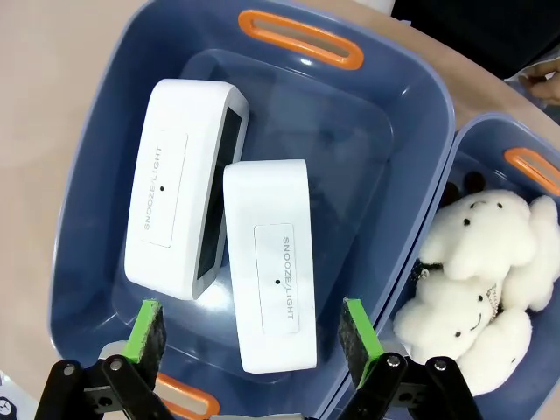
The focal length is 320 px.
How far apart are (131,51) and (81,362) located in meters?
0.22

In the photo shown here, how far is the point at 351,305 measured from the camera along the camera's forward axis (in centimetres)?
12.9

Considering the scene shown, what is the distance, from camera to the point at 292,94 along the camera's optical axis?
0.23m

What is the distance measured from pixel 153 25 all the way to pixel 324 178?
16.5cm

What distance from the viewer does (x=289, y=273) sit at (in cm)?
17.3

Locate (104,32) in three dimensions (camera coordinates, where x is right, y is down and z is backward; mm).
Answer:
(-176, -183, -245)

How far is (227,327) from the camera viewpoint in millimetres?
263

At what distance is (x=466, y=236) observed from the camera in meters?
0.19

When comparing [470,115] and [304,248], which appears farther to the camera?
[470,115]

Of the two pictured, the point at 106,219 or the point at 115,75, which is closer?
the point at 115,75

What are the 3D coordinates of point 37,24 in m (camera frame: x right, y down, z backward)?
(-0.295, -0.232, -0.248)

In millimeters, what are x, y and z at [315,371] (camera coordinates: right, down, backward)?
(25, 111, -207)

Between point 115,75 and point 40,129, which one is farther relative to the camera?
point 40,129

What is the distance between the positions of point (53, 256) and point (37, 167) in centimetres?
16.9

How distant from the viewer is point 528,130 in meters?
0.14

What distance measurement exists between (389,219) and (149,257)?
14.7cm

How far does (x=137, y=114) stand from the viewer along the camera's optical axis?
0.21 meters

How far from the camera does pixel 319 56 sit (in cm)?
18.3

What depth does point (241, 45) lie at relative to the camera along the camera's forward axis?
21.2 centimetres

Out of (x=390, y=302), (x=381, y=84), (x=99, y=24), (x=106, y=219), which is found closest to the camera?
(x=390, y=302)

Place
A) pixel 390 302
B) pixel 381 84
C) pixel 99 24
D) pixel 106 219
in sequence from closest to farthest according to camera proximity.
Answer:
pixel 390 302, pixel 381 84, pixel 106 219, pixel 99 24

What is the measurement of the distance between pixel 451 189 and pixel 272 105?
6.12 inches

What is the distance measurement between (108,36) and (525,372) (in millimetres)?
511
